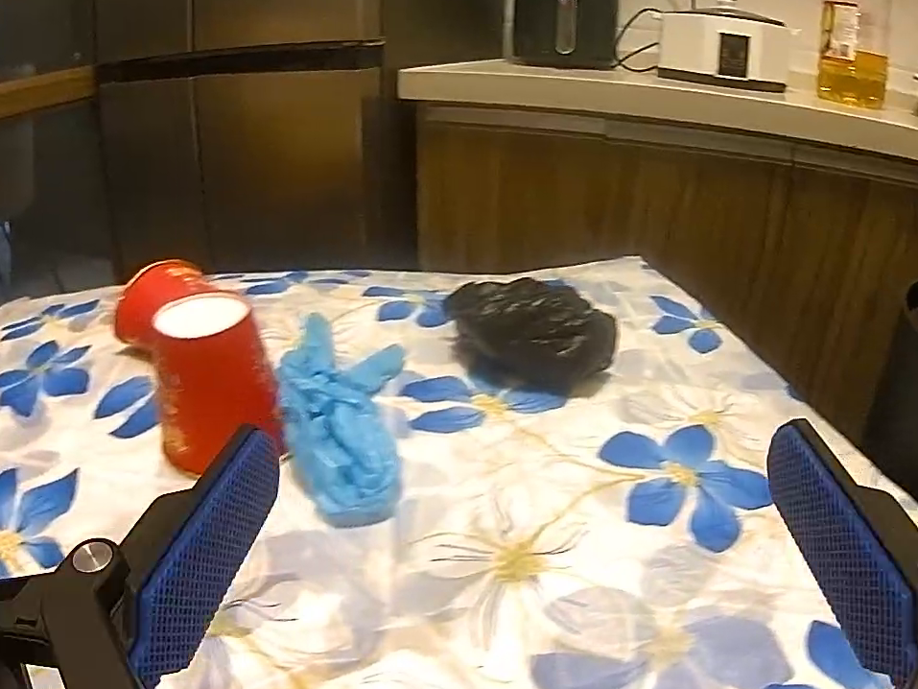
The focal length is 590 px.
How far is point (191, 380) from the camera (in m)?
0.242
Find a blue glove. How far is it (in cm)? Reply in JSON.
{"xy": [341, 443], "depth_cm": 27.7}
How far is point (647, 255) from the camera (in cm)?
93.4
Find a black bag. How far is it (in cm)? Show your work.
Pixel: (538, 335)
Endpoints: (451, 316), (615, 349)
Apparent size = √((615 - 451)² + (349 - 316)²) = 167 px
Actual size ≈ 10.6 cm
Distance from the camera = focal length × actual size / apparent size = 590 × 10.6 / 167 = 37.4 cm
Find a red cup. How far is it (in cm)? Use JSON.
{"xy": [214, 369], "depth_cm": 24.5}
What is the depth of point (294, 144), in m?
0.888
